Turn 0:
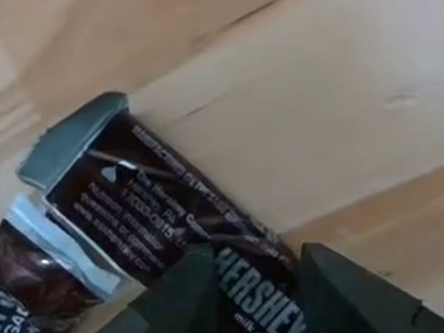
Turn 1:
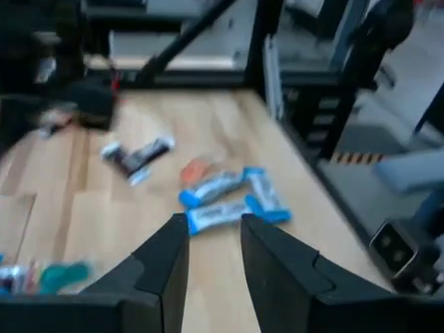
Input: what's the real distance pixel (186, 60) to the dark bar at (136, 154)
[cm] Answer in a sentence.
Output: They're about 35.3 cm apart.
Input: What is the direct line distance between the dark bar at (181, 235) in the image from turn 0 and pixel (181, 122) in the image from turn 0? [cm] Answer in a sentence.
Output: My estimate is 2.5 cm.
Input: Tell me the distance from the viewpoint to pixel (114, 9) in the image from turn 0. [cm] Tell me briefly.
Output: Approximately 10.6 cm.
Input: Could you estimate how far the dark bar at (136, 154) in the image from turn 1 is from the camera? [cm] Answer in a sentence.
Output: The depth is 43.3 cm.
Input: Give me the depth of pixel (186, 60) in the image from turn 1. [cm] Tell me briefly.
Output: Around 70.8 cm.
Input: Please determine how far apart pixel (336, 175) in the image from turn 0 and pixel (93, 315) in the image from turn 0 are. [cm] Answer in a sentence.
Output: I get 6.9 cm.
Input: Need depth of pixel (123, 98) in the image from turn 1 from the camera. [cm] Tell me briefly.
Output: Approximately 57.6 cm.
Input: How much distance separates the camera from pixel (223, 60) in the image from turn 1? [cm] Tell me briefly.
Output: Maybe 71.9 cm.
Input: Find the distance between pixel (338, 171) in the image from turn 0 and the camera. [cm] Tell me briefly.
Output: Maybe 10.6 cm.
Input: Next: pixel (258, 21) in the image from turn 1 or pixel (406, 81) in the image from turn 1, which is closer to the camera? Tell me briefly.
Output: Pixel (258, 21) in the image from turn 1.
